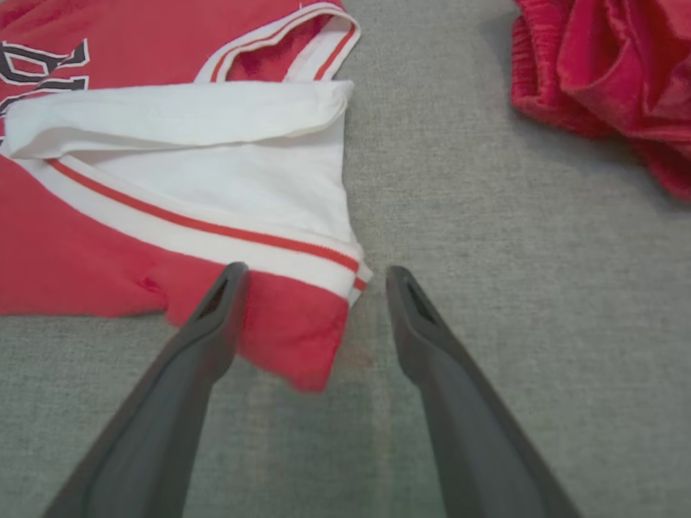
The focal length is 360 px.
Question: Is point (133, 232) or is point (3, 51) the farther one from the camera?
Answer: point (3, 51)

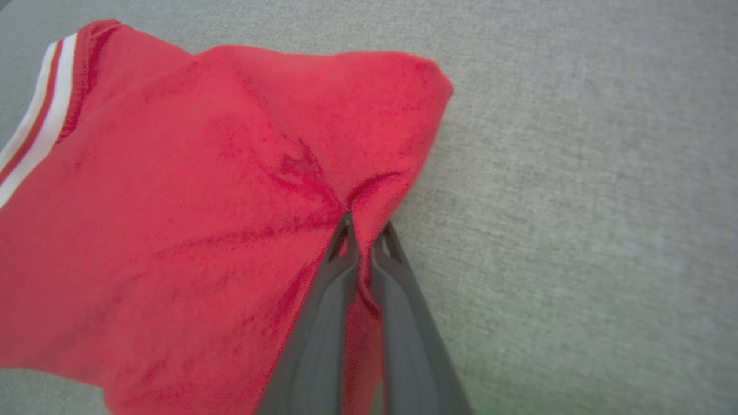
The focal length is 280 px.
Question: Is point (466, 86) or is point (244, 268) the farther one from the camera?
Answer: point (466, 86)

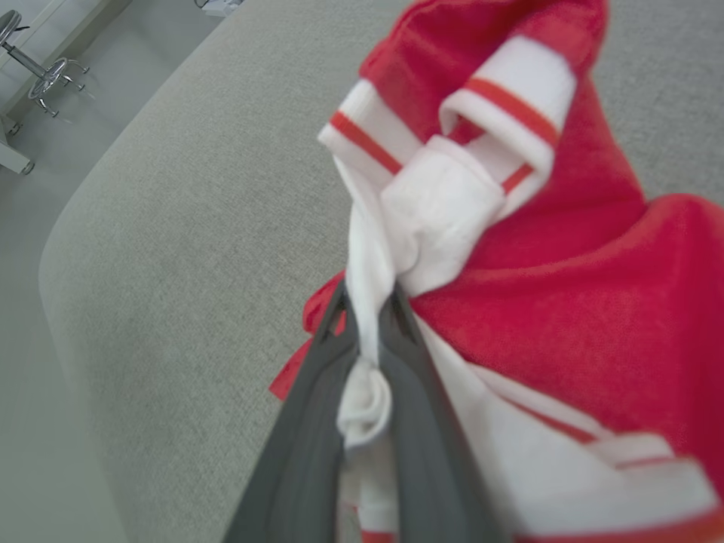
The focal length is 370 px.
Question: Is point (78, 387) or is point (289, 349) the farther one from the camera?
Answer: point (78, 387)

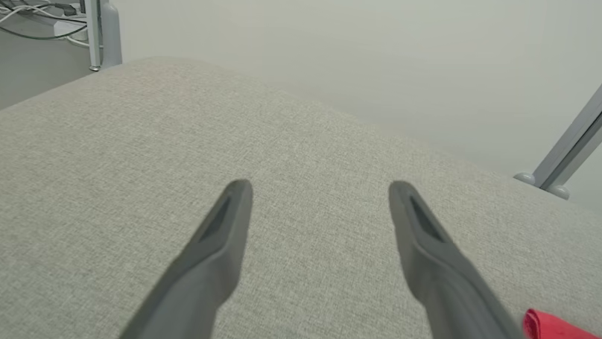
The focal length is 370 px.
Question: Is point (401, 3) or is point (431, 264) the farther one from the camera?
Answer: point (401, 3)

